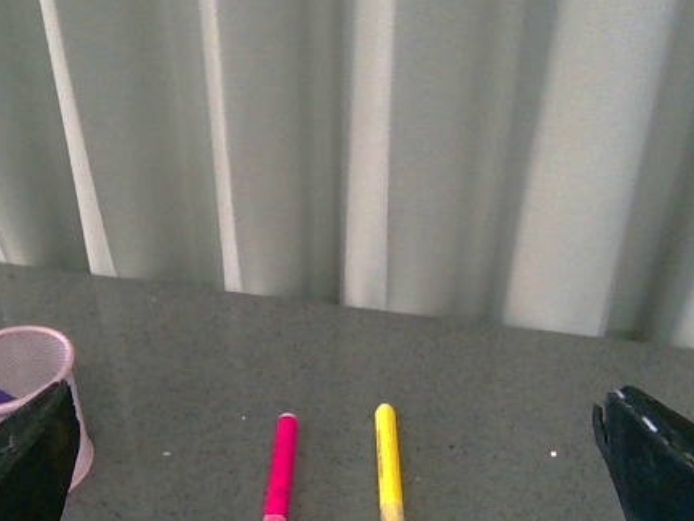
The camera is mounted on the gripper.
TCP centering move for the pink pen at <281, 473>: 0.5 centimetres to the left; 28.9 centimetres down.
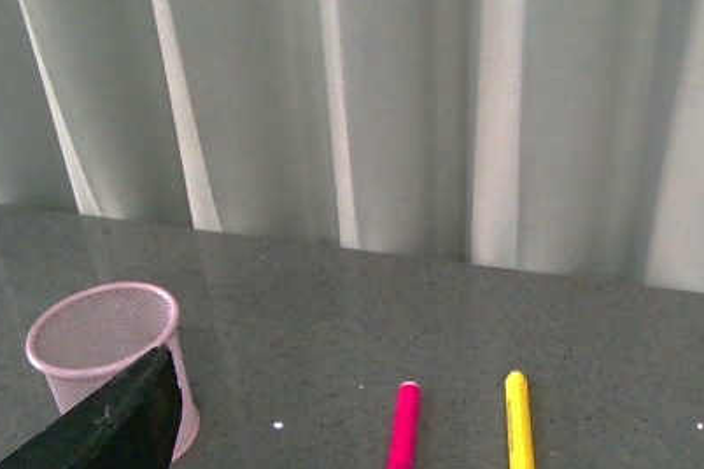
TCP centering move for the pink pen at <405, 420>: 0.2 centimetres to the left; 28.9 centimetres down.
